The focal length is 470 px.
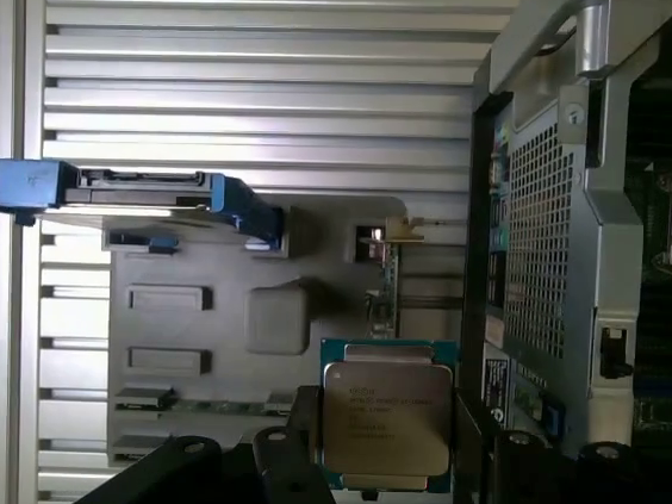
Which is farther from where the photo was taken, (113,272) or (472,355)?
(113,272)

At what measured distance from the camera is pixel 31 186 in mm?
198

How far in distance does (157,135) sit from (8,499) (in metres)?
0.305

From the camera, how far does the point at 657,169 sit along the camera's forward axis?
1.062 ft

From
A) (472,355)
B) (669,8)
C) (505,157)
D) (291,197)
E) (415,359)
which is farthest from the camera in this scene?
(291,197)

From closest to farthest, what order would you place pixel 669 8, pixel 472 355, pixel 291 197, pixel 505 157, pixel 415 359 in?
pixel 415 359
pixel 669 8
pixel 505 157
pixel 472 355
pixel 291 197

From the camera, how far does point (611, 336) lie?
17.7 centimetres

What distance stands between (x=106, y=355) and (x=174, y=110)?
19.4 cm

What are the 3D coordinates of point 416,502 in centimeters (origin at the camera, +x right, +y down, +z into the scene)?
(6.0, 18.8, 34.2)

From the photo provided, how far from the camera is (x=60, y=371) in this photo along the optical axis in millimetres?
361

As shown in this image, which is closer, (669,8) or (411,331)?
(669,8)

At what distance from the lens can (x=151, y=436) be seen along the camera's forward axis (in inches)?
13.60

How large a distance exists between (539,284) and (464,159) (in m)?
0.141

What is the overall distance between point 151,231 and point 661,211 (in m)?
0.352

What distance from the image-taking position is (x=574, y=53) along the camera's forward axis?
0.198 meters

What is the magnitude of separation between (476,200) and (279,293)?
7.11 inches

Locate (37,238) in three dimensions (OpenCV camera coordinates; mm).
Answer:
(-230, -10, 363)

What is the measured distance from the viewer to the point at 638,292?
176 mm

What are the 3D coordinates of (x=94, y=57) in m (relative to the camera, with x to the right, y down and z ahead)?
(-0.184, -0.148, 0.364)

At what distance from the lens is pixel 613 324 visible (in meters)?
0.177

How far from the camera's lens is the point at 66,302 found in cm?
36.1

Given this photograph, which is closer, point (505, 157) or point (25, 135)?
point (505, 157)

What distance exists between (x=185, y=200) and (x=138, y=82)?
21.2cm
